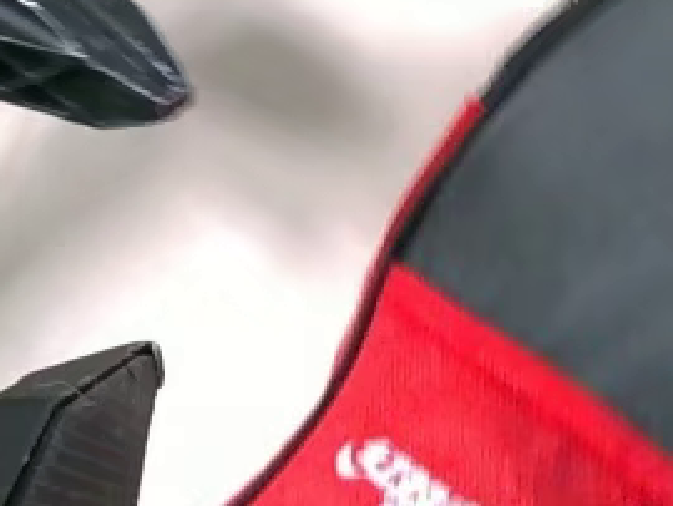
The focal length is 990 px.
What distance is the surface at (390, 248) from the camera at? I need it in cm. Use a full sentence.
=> Looking through the camera, the surface at (390, 248) is about 22.8 cm away.
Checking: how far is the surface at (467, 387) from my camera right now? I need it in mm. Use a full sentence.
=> The surface at (467, 387) has a depth from the camera of 202 mm.
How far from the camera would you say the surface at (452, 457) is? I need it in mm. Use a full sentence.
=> Relative to the camera, the surface at (452, 457) sits at a depth of 195 mm.
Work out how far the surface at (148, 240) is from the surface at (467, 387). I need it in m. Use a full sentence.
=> Going straight from the surface at (148, 240) to the surface at (467, 387) covers 0.142 m.
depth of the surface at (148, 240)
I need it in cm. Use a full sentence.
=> The surface at (148, 240) has a depth from the camera of 31.1 cm.
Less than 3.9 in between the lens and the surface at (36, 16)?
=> No.
